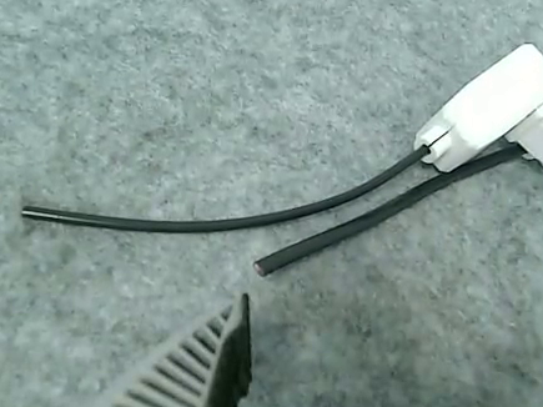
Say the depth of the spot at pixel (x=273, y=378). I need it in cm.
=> 15.8 centimetres.
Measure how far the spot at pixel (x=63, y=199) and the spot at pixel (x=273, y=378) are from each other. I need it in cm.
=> 7.9 centimetres.
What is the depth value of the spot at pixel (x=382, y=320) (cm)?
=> 17.5 centimetres.
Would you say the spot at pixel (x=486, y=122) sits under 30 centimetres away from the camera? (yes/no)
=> Yes.
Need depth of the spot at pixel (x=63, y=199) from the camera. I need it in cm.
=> 16.6 centimetres.
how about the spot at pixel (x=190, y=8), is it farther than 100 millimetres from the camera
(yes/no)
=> Yes.
